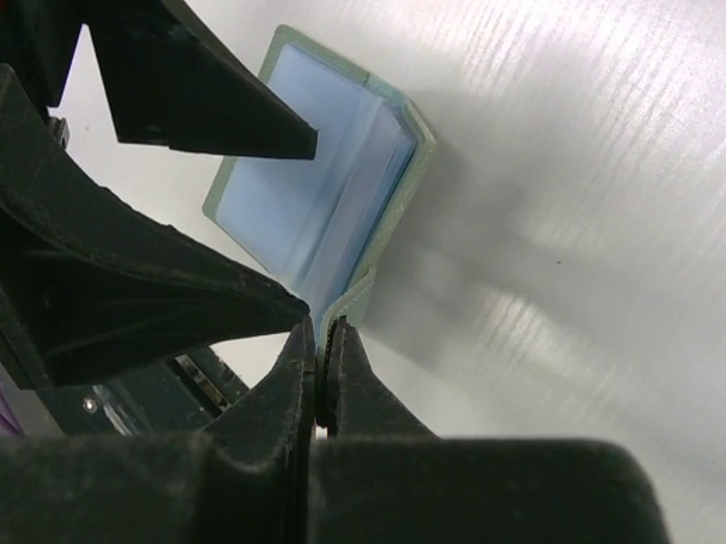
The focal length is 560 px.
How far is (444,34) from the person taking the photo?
213 mm

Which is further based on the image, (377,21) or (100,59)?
(377,21)

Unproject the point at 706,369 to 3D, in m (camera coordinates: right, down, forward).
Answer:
(0.106, 0.030, 0.172)

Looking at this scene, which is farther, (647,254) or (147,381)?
(147,381)

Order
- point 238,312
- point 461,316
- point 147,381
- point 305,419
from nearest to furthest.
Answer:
point 305,419 → point 238,312 → point 461,316 → point 147,381

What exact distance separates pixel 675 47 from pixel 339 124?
12.6 cm

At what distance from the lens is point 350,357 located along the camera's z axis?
118 mm

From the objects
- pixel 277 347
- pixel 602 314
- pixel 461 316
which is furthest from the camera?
pixel 277 347

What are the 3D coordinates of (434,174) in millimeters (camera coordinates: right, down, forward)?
(28, -39, 219)

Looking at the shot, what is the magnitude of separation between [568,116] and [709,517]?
0.137 metres

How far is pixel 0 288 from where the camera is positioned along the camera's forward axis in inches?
4.48

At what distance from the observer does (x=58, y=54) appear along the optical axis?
15.4cm

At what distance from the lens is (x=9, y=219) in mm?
111

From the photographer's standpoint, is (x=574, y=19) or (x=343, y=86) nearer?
(x=574, y=19)

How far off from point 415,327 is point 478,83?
0.099 metres

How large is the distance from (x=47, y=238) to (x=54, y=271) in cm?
3.7

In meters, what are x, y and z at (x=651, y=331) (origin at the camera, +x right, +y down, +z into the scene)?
(0.093, 0.019, 0.180)

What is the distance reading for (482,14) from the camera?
0.667 feet

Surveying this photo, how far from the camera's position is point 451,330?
22.1cm

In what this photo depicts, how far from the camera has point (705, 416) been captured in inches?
6.81

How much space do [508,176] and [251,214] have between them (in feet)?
0.424

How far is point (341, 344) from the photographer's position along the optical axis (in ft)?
0.413

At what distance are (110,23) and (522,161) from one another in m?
0.145
